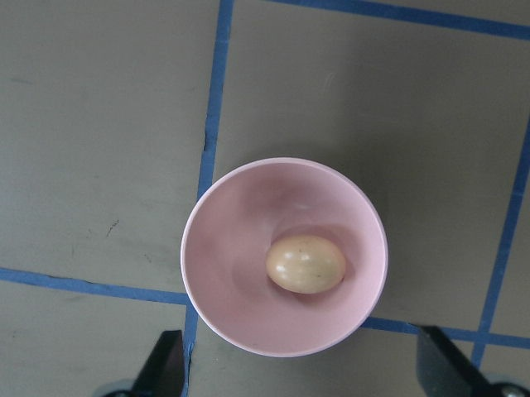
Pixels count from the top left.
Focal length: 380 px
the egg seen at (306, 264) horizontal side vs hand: Right
